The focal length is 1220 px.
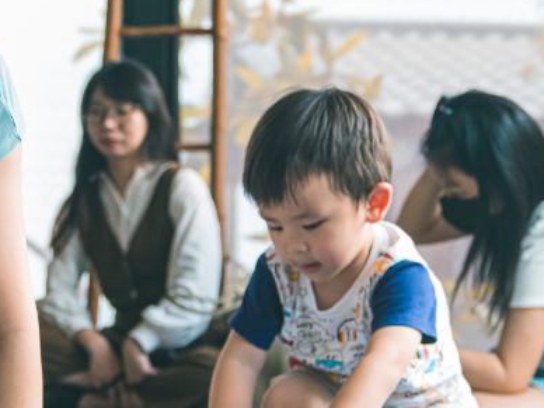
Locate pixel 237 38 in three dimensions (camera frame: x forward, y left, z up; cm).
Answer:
(399, 11, 54)

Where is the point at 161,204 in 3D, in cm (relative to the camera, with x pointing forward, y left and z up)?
(328, 30, 0)

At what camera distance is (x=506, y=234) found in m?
2.44

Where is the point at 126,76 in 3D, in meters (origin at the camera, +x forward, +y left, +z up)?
(3.22, 0.38, 0.34)

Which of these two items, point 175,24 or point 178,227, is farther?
point 175,24

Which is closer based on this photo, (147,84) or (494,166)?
(494,166)

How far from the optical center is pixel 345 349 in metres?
1.71

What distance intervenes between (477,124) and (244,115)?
162 centimetres

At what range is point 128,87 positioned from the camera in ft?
10.5

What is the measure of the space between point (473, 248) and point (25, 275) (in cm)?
144

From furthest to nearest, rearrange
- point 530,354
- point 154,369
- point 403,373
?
point 154,369 > point 530,354 > point 403,373

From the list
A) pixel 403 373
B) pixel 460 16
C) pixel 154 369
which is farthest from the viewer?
pixel 460 16

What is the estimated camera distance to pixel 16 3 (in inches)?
151

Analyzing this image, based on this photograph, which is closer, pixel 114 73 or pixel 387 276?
pixel 387 276

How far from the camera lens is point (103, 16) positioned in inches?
153

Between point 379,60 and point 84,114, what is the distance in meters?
1.15

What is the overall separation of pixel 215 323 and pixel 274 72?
107cm

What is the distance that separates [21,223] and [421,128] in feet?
9.71

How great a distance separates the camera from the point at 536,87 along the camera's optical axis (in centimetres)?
402

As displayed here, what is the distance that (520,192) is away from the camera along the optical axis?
8.09 ft

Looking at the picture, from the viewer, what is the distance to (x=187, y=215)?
3259 millimetres

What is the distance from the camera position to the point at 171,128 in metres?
3.41

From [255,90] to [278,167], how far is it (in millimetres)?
2444
